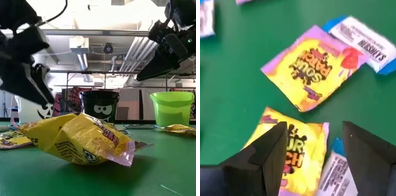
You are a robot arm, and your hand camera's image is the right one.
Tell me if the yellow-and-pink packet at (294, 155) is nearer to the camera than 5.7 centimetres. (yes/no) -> no
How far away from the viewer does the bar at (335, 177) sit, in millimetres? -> Estimated at 132 millimetres.
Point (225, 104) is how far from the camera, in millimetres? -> Looks like 188 millimetres.
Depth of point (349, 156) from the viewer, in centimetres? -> Close to 9.3 centimetres.
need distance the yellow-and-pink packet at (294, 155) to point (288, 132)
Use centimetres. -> I get 2.0 centimetres.
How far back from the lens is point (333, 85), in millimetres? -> About 166 millimetres.
